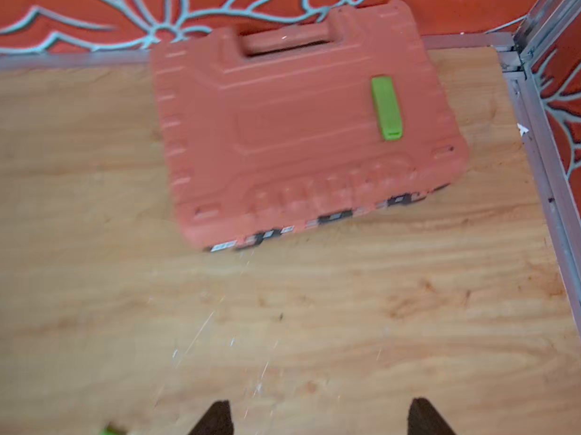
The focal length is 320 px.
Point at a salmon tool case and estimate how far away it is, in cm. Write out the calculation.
Position in the image: (310, 129)
Edge pixels: (165, 155), (440, 85)
Size in pixels = √((440 − 165)² + (155 − 85)²) = 284 px
Real size ≈ 25.9 cm
Distance = focal length × real size / size in pixels = 320 × 25.9 / 284 = 29.2 cm
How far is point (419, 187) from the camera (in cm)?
29.5
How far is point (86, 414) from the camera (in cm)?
26.6
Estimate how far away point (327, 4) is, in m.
0.36
